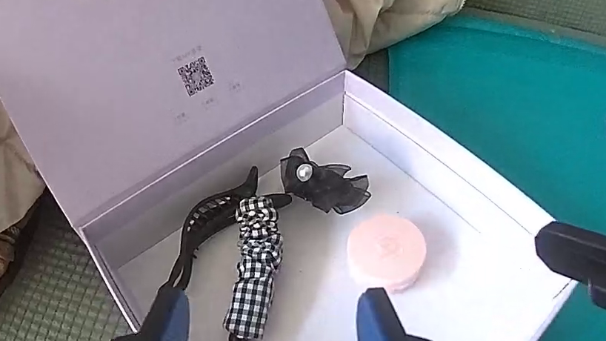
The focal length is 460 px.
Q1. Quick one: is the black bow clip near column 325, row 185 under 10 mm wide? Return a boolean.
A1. False

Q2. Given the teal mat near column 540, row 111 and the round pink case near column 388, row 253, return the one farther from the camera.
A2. teal mat

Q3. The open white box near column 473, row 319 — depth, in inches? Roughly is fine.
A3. 10

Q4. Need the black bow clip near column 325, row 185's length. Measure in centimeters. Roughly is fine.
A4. 6

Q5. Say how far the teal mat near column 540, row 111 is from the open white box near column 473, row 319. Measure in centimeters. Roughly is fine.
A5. 23

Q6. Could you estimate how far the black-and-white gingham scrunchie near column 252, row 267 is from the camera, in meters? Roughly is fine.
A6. 0.27

